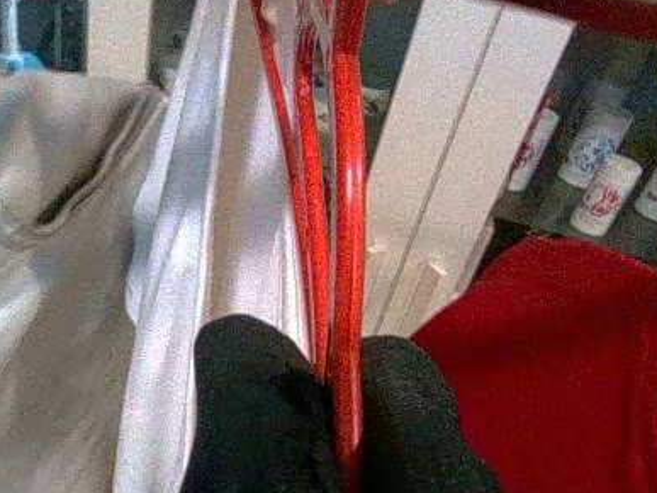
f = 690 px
Of the point at <605, 206> and the point at <452, 492>, the one in front from the camera's view is the point at <452, 492>.
From the camera's viewpoint, the closer of the point at <306, 371> and the point at <384, 216> is the point at <306, 371>.
The z-distance from the camera to the point at <533, 174> is 78.9 cm.
Seen from the camera, the point at <335, 393> lies at a depth of 7.4 cm.
The photo places the point at <654, 179> at a depth of 80.6 cm.
